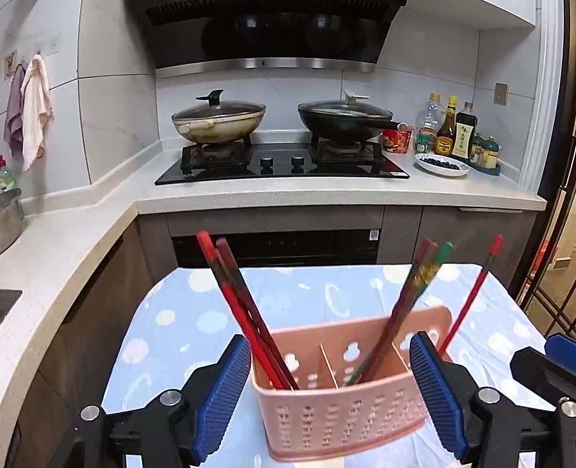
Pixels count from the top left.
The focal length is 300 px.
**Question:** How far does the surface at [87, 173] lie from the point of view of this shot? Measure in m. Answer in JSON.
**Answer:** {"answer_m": 0.684}

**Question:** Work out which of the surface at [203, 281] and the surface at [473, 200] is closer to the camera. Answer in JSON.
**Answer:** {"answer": "surface at [203, 281]"}

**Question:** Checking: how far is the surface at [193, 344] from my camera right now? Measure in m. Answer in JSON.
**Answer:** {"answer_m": 0.392}

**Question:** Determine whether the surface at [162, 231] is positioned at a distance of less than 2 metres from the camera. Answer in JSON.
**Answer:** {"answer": true}

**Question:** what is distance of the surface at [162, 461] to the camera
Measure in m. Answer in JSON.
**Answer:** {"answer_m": 0.051}

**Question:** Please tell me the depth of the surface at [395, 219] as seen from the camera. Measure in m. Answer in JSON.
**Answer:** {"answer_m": 0.806}

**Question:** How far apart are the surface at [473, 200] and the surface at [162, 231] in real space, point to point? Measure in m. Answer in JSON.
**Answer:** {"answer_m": 0.892}

